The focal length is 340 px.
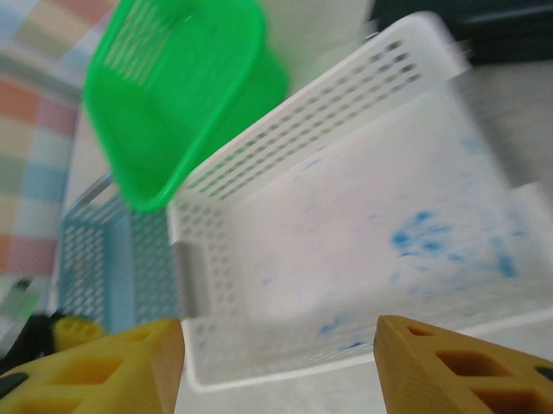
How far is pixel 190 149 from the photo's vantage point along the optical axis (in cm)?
34.8

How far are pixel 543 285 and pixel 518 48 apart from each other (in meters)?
0.17

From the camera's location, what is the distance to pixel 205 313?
13.33 inches

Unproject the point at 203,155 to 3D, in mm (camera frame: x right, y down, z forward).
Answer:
(-72, -55, 354)

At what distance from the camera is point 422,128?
0.30 m

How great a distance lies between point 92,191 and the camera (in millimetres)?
504

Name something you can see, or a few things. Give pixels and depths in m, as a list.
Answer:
- green basket (174, 96): 0.562 m

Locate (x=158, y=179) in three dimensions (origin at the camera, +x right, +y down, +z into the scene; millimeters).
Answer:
(-152, -38, 452)

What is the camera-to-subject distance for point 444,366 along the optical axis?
0.06 m

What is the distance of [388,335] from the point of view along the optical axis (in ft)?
0.27

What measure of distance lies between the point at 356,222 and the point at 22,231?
780mm

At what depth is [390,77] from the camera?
11.19 inches

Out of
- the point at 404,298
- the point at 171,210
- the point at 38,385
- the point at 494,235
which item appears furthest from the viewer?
the point at 171,210

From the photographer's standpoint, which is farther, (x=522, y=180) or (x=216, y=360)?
(x=216, y=360)

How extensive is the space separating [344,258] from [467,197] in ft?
0.38

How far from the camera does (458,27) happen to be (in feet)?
0.78

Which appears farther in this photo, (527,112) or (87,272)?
(87,272)

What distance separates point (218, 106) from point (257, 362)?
0.27 m
